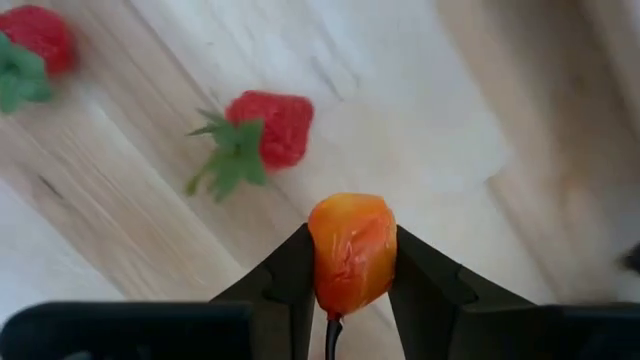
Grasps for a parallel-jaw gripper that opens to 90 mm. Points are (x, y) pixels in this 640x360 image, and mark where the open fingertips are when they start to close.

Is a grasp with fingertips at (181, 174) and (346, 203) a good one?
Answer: No

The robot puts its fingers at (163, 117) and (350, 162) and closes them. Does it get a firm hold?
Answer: Yes

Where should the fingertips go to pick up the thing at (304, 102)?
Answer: [[190, 126], [330, 150]]

